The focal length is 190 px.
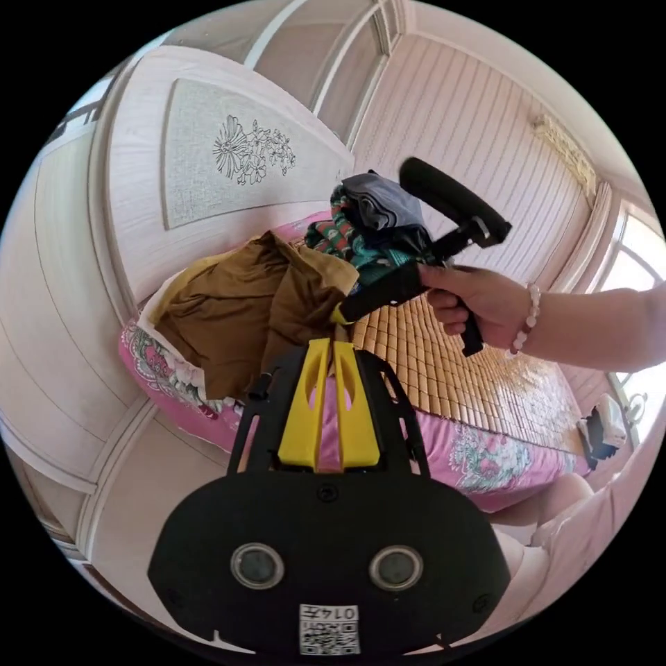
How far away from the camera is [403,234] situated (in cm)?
36.5

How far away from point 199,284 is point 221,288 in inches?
1.70

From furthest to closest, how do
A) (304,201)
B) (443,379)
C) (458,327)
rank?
(304,201)
(443,379)
(458,327)

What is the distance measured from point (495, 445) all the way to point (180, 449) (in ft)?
3.18

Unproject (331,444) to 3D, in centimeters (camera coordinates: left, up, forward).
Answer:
(0.5, -14.7, 24.9)

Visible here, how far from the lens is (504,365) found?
55.6cm

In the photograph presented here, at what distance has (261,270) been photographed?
0.31 metres

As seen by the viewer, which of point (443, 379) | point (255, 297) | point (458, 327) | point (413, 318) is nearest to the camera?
point (458, 327)

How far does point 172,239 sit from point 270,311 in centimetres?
31.8

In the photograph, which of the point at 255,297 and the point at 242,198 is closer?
the point at 255,297

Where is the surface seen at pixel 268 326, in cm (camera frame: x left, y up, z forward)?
(9.1, 1.8, 25.6)

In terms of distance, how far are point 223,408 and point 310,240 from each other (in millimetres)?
530

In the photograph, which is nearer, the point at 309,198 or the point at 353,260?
the point at 353,260

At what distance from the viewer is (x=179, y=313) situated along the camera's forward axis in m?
0.24

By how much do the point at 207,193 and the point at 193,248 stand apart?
0.463 feet

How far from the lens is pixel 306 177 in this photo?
0.72 m

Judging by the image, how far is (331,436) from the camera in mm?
253

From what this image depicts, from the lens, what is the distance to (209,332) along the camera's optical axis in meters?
0.24

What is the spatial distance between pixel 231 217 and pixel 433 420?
700 millimetres

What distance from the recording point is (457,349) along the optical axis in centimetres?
48.6

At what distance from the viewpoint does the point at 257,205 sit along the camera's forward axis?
1.722 feet

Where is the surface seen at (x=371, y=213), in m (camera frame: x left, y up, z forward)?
(-0.074, 0.258, 0.345)
